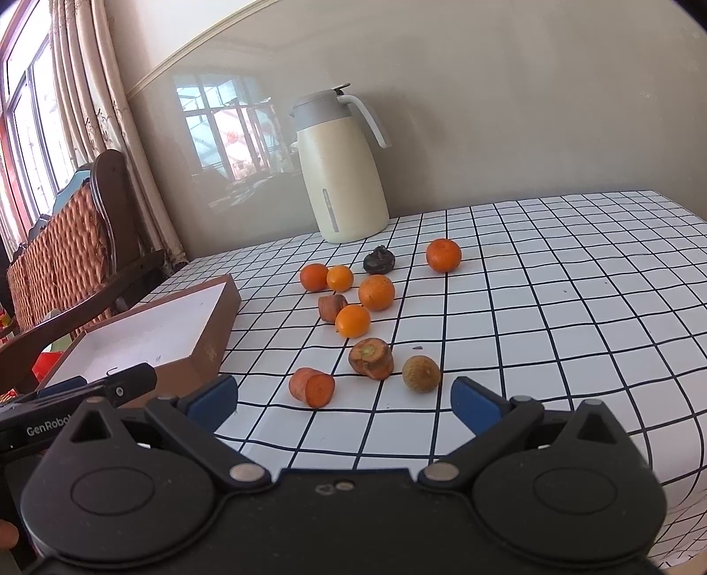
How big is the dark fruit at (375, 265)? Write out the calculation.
True size ~ 4.2 cm
Opposite edges: (367, 273), (391, 252)
Size in pixels = sqrt((391 - 367)**2 + (273 - 252)**2) = 32 px
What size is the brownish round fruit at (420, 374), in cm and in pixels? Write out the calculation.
True size ~ 2.9 cm
Opposite edges: (401, 374), (441, 374)
Size in pixels = 441 - 401 = 40 px
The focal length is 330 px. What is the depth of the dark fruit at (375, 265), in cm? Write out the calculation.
Depth = focal length * true size / size in pixels = 330 * 4.2 / 32 = 43.3 cm
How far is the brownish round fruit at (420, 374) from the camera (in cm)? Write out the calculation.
Depth = focal length * true size / size in pixels = 330 * 2.9 / 40 = 23.9 cm
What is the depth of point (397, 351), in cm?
29.0
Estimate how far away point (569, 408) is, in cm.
17.4
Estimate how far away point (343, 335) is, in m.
0.322
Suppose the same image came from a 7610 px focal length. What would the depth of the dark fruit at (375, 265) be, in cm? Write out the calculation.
Depth = focal length * true size / size in pixels = 7610 * 4.2 / 32 = 998.8 cm
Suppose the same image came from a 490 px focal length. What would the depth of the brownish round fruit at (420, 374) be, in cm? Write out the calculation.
Depth = focal length * true size / size in pixels = 490 * 2.9 / 40 = 35.5 cm
